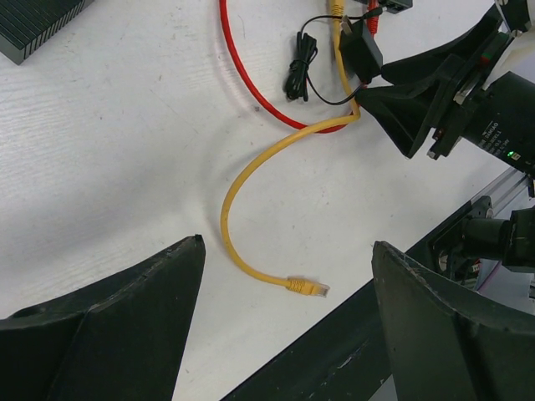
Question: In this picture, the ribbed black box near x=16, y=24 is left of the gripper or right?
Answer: The ribbed black box near x=16, y=24? left.

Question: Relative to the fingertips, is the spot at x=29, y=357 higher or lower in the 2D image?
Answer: In the 2D image, the spot at x=29, y=357 appears lower than the fingertips.

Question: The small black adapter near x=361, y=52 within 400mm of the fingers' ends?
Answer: Yep

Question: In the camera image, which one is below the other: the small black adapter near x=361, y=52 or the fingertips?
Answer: The fingertips appear below the small black adapter near x=361, y=52 in the camera image.

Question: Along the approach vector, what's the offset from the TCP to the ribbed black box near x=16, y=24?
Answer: The ribbed black box near x=16, y=24: 110mm.

